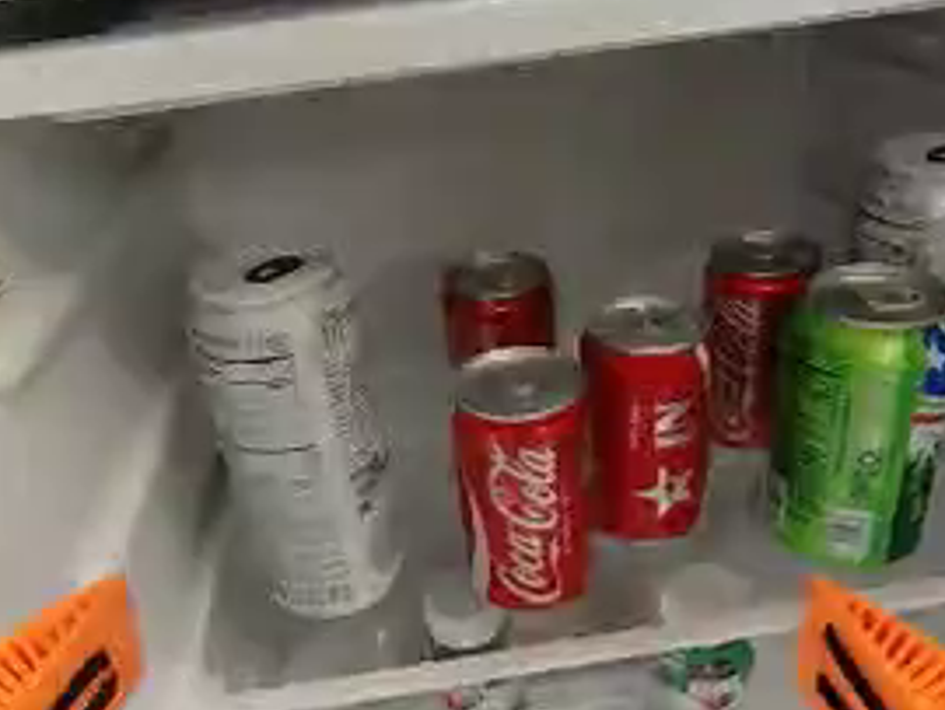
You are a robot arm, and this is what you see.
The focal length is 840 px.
If paper is unrolled rightward across the image from beyond both, which of the tall white can near [295, 435] or the green can near [855, 421] vanishes under it second?

the green can

If this photo were printed on thin paper and held up to a light, would the green can near [855, 421] look to the right or left of the tall white can near [295, 435] when seen from the front?

right

